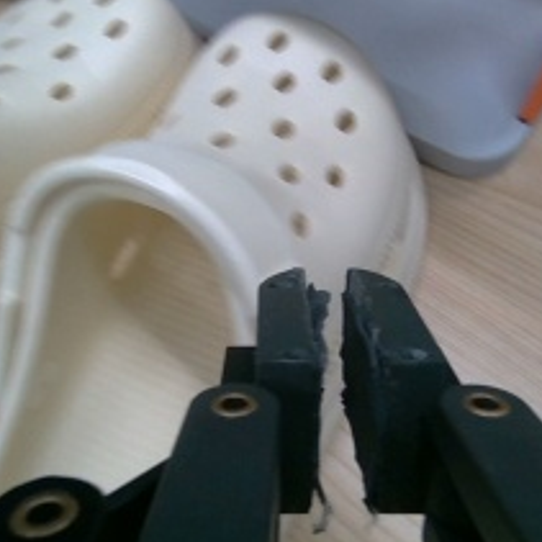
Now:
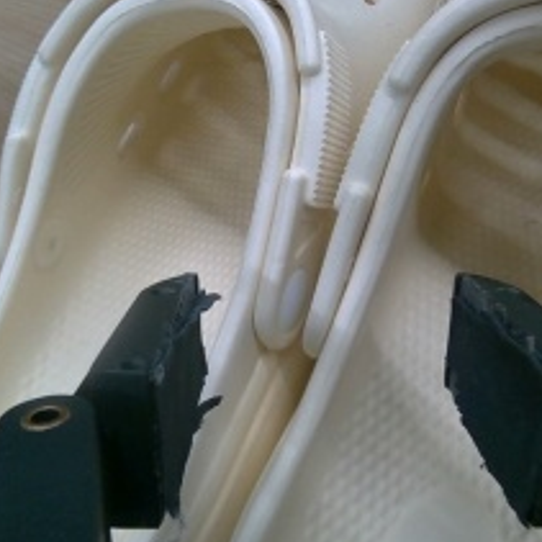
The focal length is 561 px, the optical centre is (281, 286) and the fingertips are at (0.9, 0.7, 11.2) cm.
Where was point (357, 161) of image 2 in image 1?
[7, 277]
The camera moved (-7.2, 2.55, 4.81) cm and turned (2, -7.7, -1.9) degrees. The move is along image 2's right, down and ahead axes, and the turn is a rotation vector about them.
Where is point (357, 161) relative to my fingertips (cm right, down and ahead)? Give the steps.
Same point in image 1: (7, 277)
Lens distortion: small
Corrected for the turn = (7, 277) rotated by (-2, 7.7, 1.9) degrees = (95, 289)
Shift in x = 95 − 357 = -262 px
Pixels from centre = 95 − 281 = -186 px
Depth = (focal length × move right − pixels from centre × move ahead) ÷ shift = (561 × (-7.2) − (-186) × 4.81) ÷ (-262) = (-4039.2 − (-894.66)) ÷ (-262) = -3144.54 ÷ (-262) = 12.0 cm
Right of the camera = (x − centre x) × depth ÷ focal length = (357 − 281) × 12.0 ÷ 561 = 1.6 cm
Down from the camera = (y − centre y) × depth ÷ focal length = (161 − 286) × 12.0 ÷ 561 = -2.7 cm
From the fingertips = (right, down, depth) − fingertips = (1.6, -2.7, 12.0) − (0.9, 0.7, 11.2) = (0.7, -3.4, 0.8) cm
Would the fingertips close on that exact spot? no
